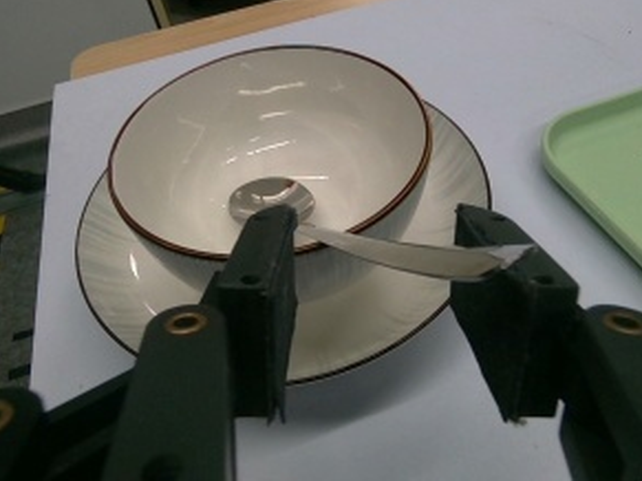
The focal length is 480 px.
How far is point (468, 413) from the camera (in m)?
0.170
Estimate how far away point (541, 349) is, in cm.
7.5
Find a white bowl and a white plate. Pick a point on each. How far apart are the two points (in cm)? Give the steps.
White bowl: at (298, 111), depth ≈ 21.5 cm
White plate: at (354, 323), depth ≈ 18.4 cm
Offset in the image plane ≈ 9.1 cm
Depth offset = 21.5 - 18.4 = 3.1 cm
Straight-line distance = √(offset in the image plane² + depth offset²) = √(9.1² + 3.1²) = 9.6 cm
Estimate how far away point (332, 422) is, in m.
0.173
